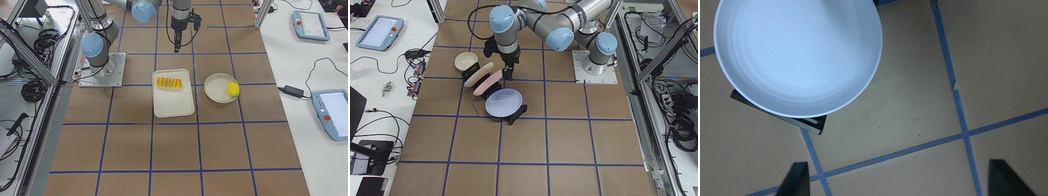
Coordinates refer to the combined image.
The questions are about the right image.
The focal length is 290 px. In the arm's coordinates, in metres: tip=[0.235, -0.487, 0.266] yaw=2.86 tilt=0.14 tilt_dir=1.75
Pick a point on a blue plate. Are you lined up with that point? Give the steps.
Blue plate: at (796, 36)
Spot straight below the gripper: (872, 68)
Gap right in the picture ≈ -0.102 m
Gap up in the picture ≈ 0.038 m
Picture right, in the arm's axes = (cos(yaw), sin(yaw)) = (cos(2.86), sin(2.86)) = (-0.961, 0.278)
Picture up, in the arm's axes = (-sin(yaw), cos(yaw)) = (-0.278, -0.961)
Move = gap right × picture right + gap up × picture up = -0.102 × (-0.961, 0.278) + 0.038 × (-0.278, -0.961) = (0.087, -0.065) m
Goal = tip + move = (0.235, -0.487) + (0.087, -0.065) = (0.322, -0.552) m
Distance to move = √(0.087² + (-0.065)²) = 0.109 m
Lined up (within 0.02 m)? 0.109 ≥ 0.02, so no
